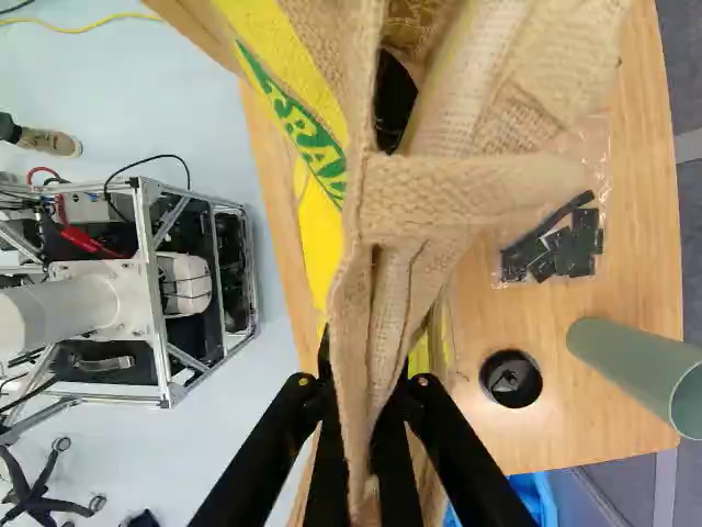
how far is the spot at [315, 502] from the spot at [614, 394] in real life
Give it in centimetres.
~53.6 cm
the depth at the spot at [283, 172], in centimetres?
Looks like 38.9 cm.
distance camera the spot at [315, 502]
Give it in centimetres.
8.0 cm.
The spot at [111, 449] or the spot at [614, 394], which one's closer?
Pretty sure it's the spot at [614, 394].
